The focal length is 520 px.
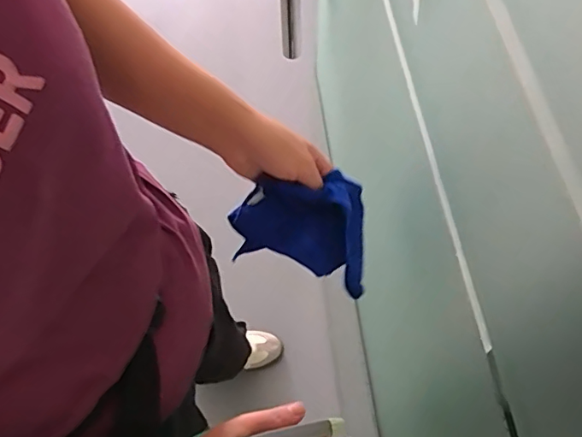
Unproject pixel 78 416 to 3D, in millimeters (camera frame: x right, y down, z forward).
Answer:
(-149, 138, 366)

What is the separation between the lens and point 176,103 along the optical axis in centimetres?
47.9

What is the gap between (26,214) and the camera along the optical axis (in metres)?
0.25

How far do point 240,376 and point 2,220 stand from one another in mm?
1228

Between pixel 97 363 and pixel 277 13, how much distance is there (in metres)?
0.73

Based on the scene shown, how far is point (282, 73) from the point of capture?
3.365ft

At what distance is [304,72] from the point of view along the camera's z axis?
40.59 inches

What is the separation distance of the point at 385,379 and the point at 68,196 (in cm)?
63.1

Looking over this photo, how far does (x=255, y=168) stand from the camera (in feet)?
1.66

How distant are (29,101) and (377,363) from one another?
26.65 inches

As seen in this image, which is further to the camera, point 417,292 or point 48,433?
point 417,292

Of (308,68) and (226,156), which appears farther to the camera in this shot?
(308,68)

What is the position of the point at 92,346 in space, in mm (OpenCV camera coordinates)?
(-134, 87, 355)

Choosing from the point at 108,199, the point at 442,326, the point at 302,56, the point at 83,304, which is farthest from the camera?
the point at 302,56

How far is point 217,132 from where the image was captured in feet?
1.58

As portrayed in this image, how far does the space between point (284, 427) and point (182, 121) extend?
0.942 feet

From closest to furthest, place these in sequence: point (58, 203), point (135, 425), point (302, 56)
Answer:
point (58, 203)
point (135, 425)
point (302, 56)

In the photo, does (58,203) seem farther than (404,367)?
No

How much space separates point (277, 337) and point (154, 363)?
3.088 ft

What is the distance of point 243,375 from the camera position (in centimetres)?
139.1

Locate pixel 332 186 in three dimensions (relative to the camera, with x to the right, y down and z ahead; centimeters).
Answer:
(4.0, -3.0, 50.1)

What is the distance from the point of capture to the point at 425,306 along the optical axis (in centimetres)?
80.0

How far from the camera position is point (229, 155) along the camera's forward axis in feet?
1.64
